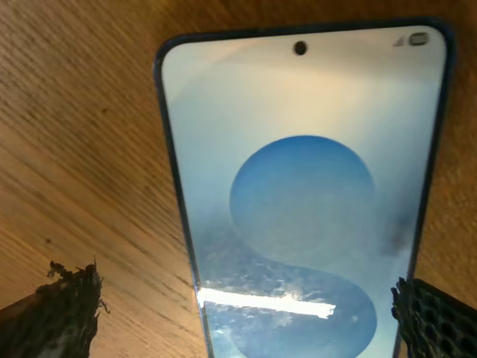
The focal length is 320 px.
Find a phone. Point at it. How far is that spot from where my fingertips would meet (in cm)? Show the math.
Where the fingertips would meet: at (250, 293), depth ≈ 9.5 cm
Phone: at (303, 105), depth ≈ 8.8 cm
Ahead = object depth − fingertip depth = 8.8 − 9.5 = -0.7 cm
Right of the fingertips ≈ 1.4 cm
Down from the fingertips ≈ -5.4 cm
Total distance = √(ahead² + right² + down²) = √((-0.7)² + 1.4² + (-5.4)²) = 5.6 cm
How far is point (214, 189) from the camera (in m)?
0.100
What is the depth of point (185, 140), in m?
0.094
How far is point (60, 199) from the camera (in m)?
0.109
